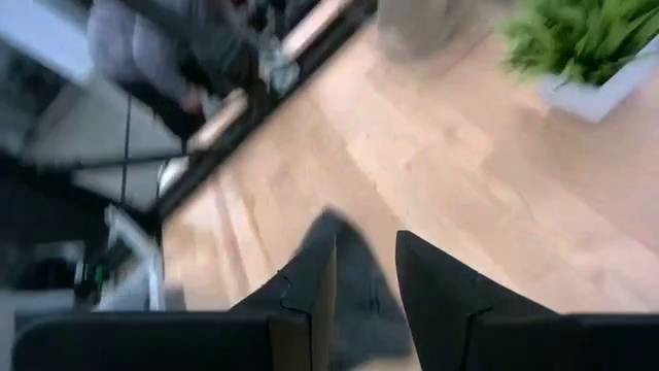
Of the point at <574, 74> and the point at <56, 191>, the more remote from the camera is the point at <56, 191>.
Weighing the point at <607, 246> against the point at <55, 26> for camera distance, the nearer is the point at <607, 246>.
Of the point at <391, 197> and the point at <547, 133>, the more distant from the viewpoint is the point at <391, 197>.
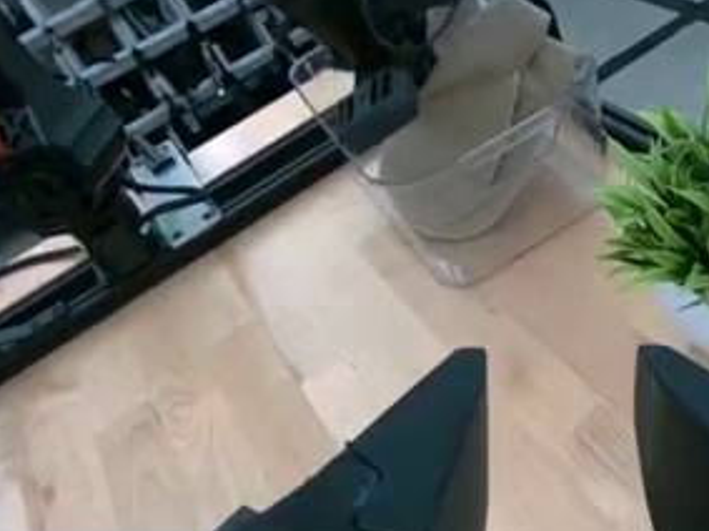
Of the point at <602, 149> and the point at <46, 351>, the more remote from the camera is the point at <46, 351>.
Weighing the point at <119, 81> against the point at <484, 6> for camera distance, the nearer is the point at <484, 6>.
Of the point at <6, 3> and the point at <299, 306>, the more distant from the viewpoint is the point at <6, 3>.
